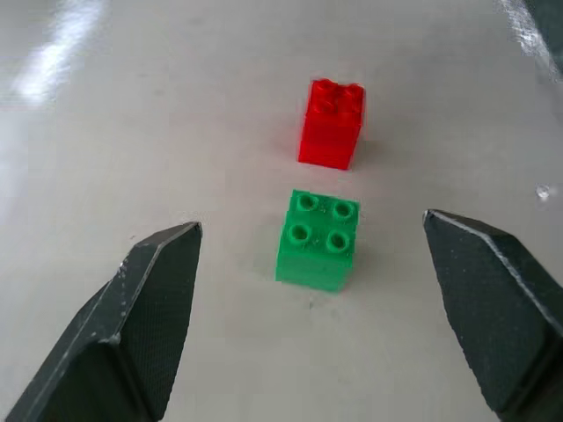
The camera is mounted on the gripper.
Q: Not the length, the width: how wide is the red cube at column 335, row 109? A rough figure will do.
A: 28 millimeters
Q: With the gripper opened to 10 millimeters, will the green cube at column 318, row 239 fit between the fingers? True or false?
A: false
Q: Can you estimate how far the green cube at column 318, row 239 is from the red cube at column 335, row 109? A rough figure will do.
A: 72 millimeters
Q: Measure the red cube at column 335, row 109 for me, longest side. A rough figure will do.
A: 43 millimeters
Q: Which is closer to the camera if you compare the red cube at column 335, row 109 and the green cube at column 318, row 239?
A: the green cube
